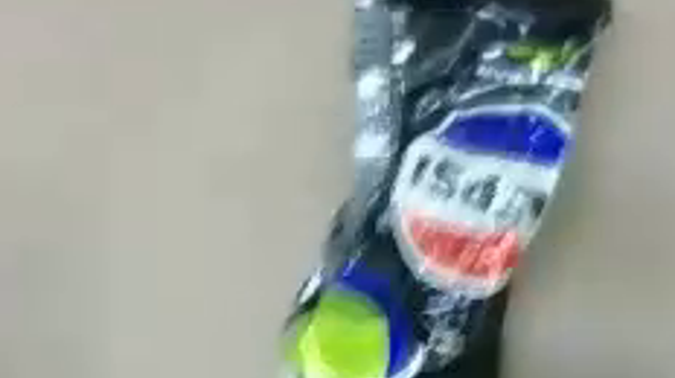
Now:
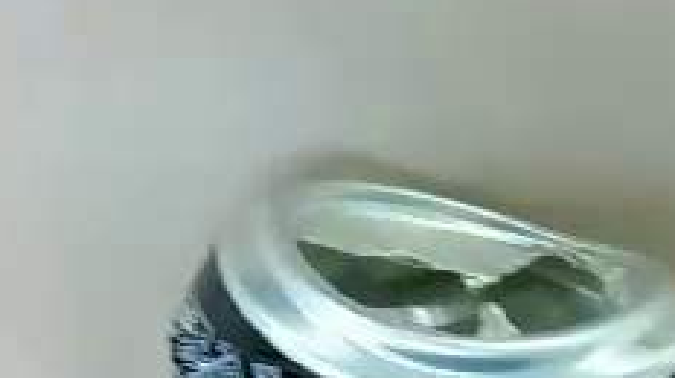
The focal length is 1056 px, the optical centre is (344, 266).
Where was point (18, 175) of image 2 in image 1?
out of view
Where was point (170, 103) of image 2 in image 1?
out of view
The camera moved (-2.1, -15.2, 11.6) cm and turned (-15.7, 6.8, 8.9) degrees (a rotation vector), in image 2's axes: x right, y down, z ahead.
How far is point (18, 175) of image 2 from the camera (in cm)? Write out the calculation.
In image 1: out of view, so can't triangulate
Estimated depth ≈ 15.7 cm
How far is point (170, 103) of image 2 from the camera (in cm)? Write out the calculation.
In image 1: out of view, so can't triangulate
Estimated depth ≈ 15.3 cm
